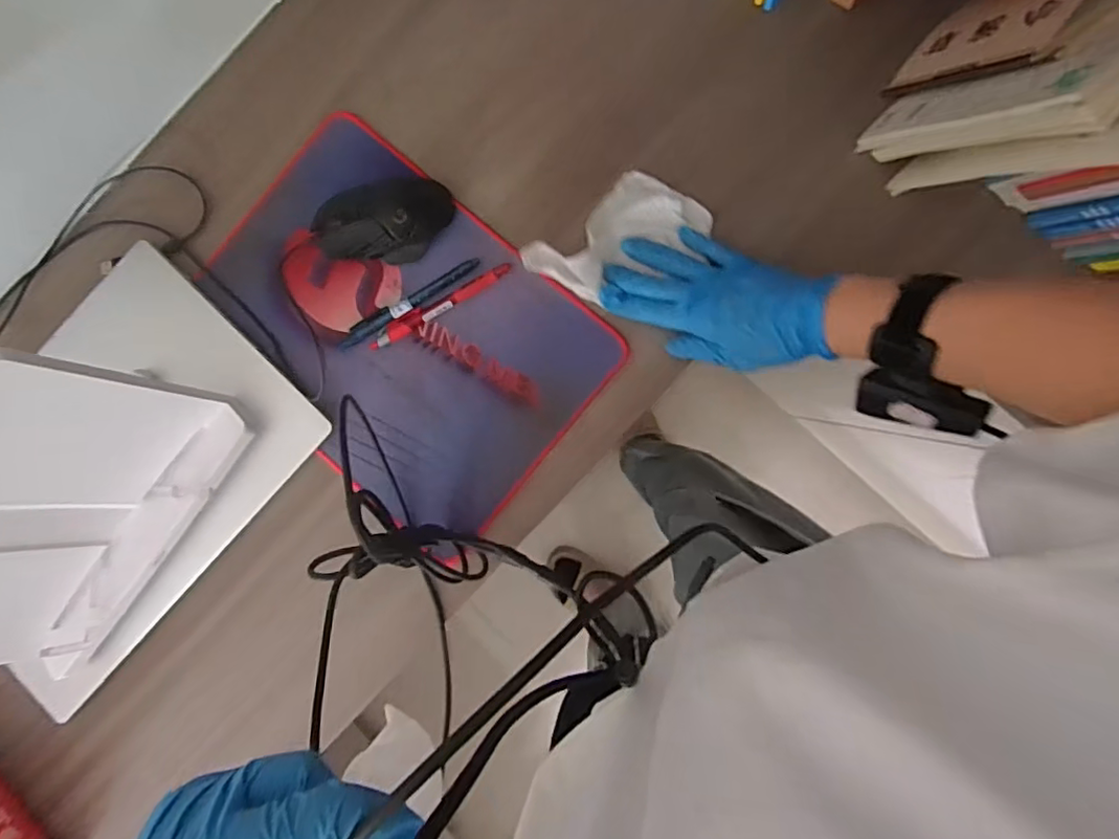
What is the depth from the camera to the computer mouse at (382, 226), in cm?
52.6
